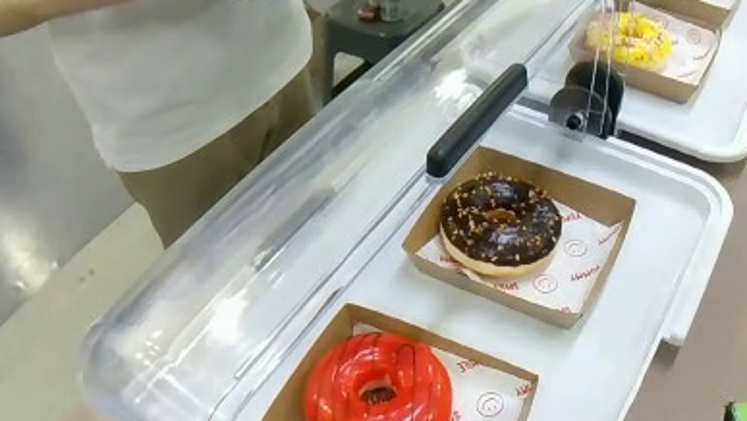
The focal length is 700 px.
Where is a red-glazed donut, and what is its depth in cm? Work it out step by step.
Position in the image: (379, 394)
Edges: (305, 399), (450, 399)
Apparent size = 450 - 305 = 145 px
Real size: about 8.9 cm
Distance from the camera = focal length * real size / apparent size = 700 * 8.9 / 145 = 43.0 cm
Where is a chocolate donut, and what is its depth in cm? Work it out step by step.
Position in the image: (498, 221)
Edges: (440, 211), (556, 242)
Apparent size = sqrt((556 - 440)^2 + (242 - 211)^2) = 120 px
Real size: about 8.9 cm
Distance from the camera = focal length * real size / apparent size = 700 * 8.9 / 120 = 51.9 cm
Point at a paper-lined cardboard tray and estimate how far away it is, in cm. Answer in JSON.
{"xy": [558, 292], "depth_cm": 51.3}
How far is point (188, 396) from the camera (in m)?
0.261
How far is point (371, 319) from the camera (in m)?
0.463
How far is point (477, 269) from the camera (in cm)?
50.2
